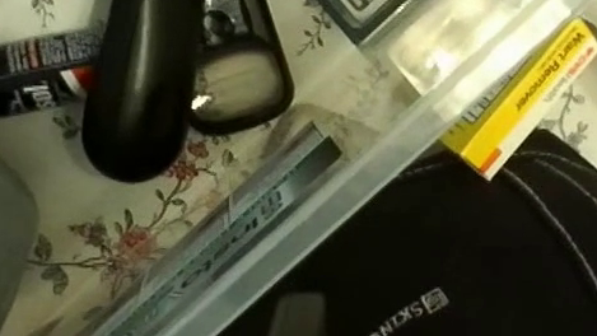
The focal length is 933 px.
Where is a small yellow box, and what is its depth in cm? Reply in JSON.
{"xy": [523, 100], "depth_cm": 46.4}
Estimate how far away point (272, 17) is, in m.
0.498
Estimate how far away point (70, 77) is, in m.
0.456
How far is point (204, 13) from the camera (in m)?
0.459
